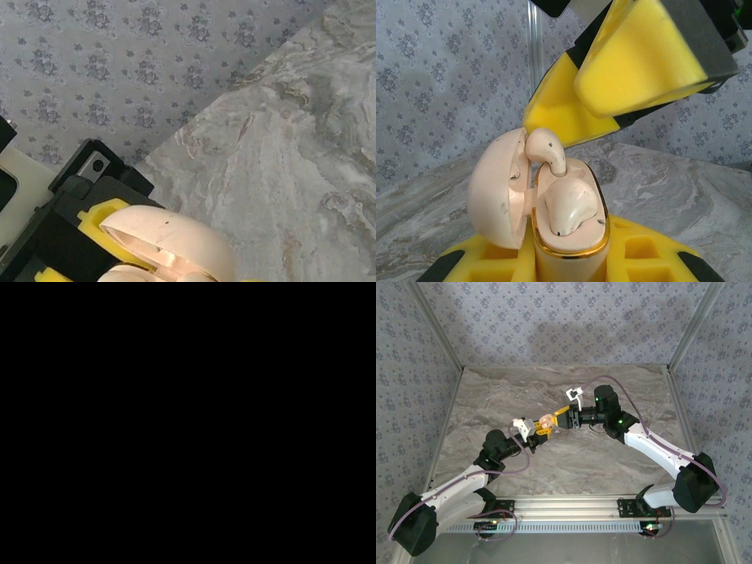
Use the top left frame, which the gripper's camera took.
<question>Measure the surface at column 202, row 221 to the surface at column 152, row 2, straight line. Tell me briefly.</question>
<answer>14.0 in or so.</answer>
<question>From where this photo was taken, how far away is the surface at column 202, row 221? Tell me briefly.</question>
<answer>It's roughly 19.8 in from the lens.</answer>
<question>What is the distance between the surface at column 195, row 178 and the surface at column 329, row 176, measured point to point? Tell me briefly.</question>
<answer>It's about 7.7 in.</answer>
<question>How much further from the lens than the surface at column 329, row 176 is the surface at column 242, row 69? Tell me briefly.</question>
<answer>Depth difference is 11.3 in.</answer>
<question>What's the z-distance of the surface at column 152, row 2 from the camera? Tell me briefly.</question>
<answer>Maybe 24.3 in.</answer>
<question>How far away does the surface at column 276, row 84 sit from the point where this was shot? Tell me briefly.</question>
<answer>The camera is 23.6 in from the surface at column 276, row 84.</answer>
<question>How much distance lies between the surface at column 242, row 69 and the surface at column 276, row 84, point to point? Tell me briefly.</question>
<answer>Around 5.3 in.</answer>
